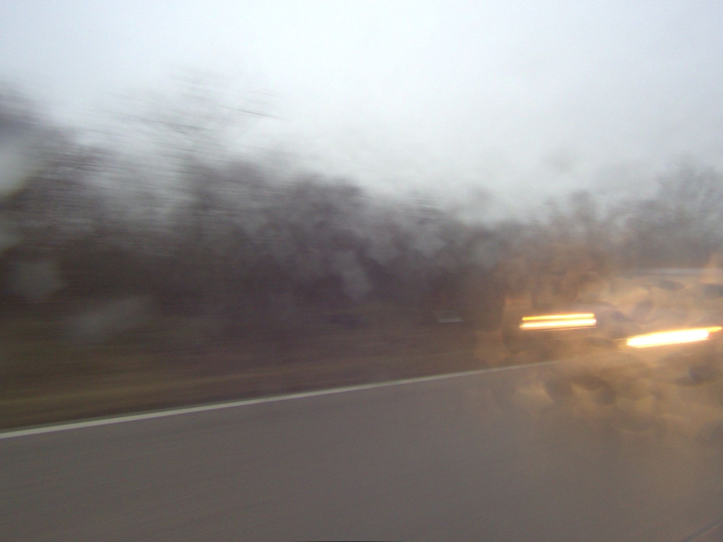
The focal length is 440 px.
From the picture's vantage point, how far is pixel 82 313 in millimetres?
7678

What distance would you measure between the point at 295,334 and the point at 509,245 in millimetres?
8901

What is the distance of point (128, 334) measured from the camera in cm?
767

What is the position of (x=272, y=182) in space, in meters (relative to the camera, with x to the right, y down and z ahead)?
(-2.12, -2.01, 10.51)

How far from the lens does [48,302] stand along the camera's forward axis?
300 inches

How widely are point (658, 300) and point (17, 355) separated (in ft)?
30.9

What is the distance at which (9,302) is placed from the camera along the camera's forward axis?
24.1 feet

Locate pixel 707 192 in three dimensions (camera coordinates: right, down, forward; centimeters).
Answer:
(2002, -440, 2636)

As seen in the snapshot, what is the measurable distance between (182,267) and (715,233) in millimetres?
26503

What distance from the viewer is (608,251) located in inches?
719

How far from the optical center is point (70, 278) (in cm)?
801

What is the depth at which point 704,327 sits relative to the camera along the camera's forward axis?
5.88m

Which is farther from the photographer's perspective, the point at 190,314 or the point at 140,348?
the point at 190,314

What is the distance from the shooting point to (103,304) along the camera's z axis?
807 cm

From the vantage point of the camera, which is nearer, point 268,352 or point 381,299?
point 268,352

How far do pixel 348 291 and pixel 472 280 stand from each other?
4258 millimetres

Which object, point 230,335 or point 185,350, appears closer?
point 185,350

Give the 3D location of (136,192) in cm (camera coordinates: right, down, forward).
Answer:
(-462, -155, 901)

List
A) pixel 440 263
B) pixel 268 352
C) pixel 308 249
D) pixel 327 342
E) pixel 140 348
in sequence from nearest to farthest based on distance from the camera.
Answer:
pixel 140 348
pixel 268 352
pixel 327 342
pixel 308 249
pixel 440 263

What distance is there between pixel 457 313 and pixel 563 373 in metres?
4.96

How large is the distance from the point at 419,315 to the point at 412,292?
1287 mm

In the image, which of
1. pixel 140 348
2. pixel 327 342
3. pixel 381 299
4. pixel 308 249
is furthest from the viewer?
pixel 381 299

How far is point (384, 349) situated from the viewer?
30.0ft
